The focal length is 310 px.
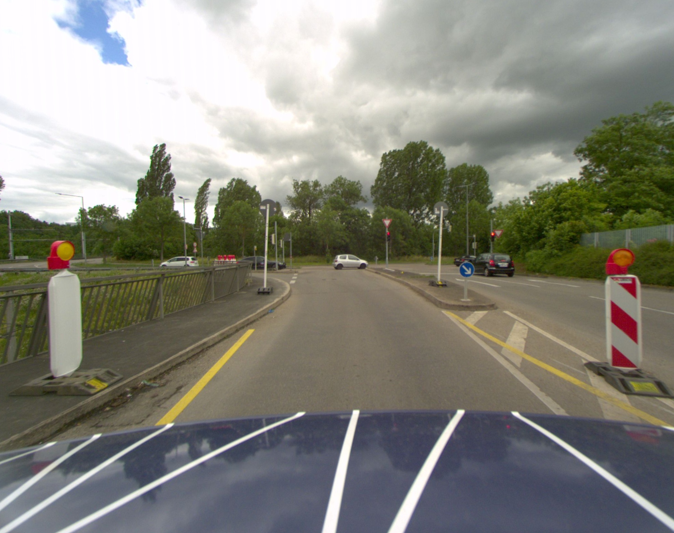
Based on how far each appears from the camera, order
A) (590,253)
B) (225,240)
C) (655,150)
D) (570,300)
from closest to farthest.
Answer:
1. (570,300)
2. (590,253)
3. (655,150)
4. (225,240)

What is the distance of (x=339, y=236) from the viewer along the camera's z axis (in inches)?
2113

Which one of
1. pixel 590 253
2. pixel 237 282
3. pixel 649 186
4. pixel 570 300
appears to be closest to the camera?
pixel 570 300

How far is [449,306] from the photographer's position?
765 cm

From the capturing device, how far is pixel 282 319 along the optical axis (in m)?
7.84

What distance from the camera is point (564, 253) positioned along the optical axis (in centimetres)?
1753

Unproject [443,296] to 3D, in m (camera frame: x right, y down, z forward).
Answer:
(2.93, 0.81, 8.33)

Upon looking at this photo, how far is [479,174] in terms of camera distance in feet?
244

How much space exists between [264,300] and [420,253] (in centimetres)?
5657

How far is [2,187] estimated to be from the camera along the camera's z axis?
80.3 meters

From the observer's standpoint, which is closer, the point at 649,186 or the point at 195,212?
the point at 649,186

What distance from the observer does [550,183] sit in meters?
23.3

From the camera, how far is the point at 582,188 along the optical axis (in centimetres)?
1982

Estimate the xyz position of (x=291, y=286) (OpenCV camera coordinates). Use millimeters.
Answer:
(-2271, 985, 15922)

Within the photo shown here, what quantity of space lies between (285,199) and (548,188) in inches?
1870

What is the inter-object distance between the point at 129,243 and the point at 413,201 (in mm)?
53992

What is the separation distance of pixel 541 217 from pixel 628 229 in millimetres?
6570

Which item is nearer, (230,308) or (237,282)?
(230,308)

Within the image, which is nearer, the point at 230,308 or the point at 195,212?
the point at 230,308

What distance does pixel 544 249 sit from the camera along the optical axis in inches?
785

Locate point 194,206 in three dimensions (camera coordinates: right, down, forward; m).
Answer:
(-29.36, -12.48, 65.96)

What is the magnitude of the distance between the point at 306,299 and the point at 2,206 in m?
110

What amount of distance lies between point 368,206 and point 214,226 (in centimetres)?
3655
